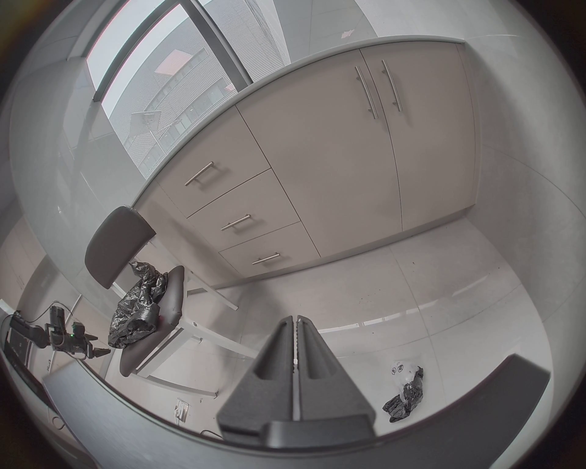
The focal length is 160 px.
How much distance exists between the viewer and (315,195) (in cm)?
51.8

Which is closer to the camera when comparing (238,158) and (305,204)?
(238,158)

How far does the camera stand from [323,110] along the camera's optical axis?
0.35 meters

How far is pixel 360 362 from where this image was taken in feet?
1.36

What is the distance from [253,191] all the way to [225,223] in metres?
0.20

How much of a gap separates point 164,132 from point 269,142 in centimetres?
69.4

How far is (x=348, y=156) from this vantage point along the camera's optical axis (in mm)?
427

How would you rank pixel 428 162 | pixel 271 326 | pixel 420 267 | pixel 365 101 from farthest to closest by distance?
1. pixel 271 326
2. pixel 420 267
3. pixel 428 162
4. pixel 365 101

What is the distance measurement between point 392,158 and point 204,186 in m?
0.64

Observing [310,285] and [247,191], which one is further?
[310,285]

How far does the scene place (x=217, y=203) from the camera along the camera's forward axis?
559mm

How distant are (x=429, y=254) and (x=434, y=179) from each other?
1.086 feet

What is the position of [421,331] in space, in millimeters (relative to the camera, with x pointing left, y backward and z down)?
(-435, -387, 328)

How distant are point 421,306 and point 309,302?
0.47 metres

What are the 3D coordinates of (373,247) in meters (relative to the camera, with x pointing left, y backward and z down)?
(-0.402, -0.734, 0.063)

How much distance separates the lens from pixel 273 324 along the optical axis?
69.0 centimetres

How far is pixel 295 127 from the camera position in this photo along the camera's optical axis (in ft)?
1.27

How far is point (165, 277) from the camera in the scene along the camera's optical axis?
491 mm

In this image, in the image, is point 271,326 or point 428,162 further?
point 271,326

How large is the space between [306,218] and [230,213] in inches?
11.47

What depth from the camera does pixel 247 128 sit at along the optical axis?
0.39m

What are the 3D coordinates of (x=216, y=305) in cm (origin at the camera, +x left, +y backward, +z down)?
(51.6, -94.5, 47.5)

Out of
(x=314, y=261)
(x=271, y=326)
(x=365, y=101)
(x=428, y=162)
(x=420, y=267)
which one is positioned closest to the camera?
(x=365, y=101)
